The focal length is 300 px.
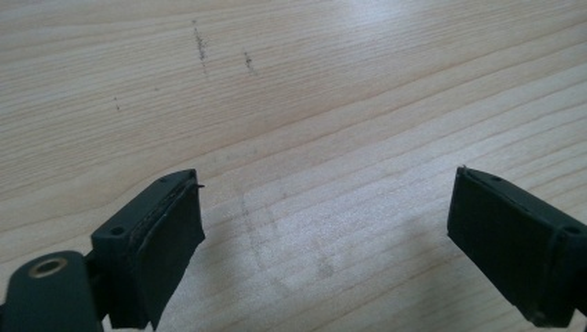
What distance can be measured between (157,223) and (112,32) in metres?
0.142

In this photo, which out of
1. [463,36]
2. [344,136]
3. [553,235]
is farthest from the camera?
[463,36]

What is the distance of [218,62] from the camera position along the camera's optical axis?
0.489ft

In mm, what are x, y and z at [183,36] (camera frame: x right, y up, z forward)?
(-58, 68, 157)

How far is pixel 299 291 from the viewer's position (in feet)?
0.342

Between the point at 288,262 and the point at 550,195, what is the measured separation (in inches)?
4.11

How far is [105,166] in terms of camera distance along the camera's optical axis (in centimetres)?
12.7

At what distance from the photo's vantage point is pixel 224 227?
0.114 metres

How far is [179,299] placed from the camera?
10.4 centimetres

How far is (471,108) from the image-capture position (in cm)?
13.3

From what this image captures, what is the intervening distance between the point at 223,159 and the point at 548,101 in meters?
0.146

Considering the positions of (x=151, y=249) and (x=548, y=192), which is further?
(x=548, y=192)

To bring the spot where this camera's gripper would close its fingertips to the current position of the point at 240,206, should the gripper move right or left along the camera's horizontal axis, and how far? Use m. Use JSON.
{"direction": "left", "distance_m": 0.030}

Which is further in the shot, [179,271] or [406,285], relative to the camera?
[406,285]

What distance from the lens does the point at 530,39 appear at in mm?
149

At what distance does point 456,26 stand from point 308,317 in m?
0.156

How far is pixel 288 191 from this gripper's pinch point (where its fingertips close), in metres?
0.013

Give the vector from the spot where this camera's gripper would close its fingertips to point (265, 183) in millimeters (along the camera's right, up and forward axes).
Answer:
(-21, 1, 8)

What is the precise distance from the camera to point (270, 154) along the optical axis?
4.99 inches

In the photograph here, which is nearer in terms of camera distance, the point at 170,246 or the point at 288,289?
the point at 170,246

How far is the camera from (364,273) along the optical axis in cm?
10.6

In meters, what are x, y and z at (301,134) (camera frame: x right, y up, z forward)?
(0.003, 0.014, 0.130)

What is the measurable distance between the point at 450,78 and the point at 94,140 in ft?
0.542

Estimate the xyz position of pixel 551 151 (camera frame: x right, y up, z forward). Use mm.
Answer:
(107, 6, 123)

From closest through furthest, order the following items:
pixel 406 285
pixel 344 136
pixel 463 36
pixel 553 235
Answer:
pixel 553 235 < pixel 406 285 < pixel 344 136 < pixel 463 36

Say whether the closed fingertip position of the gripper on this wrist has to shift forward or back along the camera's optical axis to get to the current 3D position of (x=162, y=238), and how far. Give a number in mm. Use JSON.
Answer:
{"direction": "back", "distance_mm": 42}

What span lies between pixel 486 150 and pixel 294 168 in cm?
8.1
